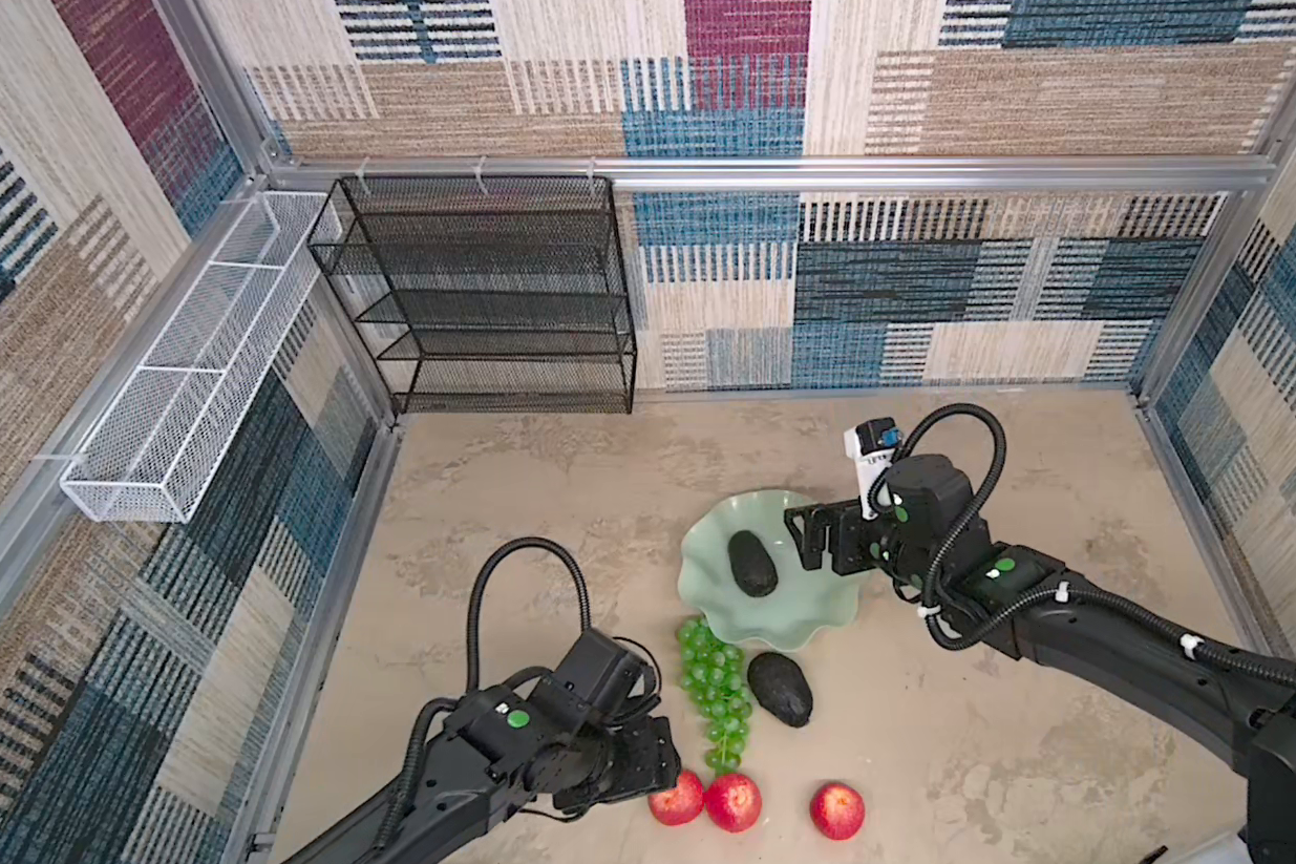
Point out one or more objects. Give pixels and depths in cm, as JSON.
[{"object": "green fake grape bunch", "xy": [717, 669], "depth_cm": 89.2}, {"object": "dark avocado", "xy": [755, 570], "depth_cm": 98.6}, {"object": "dark avocado near bowl", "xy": [778, 681], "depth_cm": 88.5}]
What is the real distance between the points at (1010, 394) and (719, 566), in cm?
56.4
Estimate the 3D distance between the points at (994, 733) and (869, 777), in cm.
15.7
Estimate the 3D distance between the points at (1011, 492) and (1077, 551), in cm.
12.5
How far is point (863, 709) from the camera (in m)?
0.913
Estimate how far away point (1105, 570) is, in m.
1.031
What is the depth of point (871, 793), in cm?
85.5
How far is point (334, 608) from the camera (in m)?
1.047
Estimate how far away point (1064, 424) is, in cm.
120.6
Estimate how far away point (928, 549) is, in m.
0.690
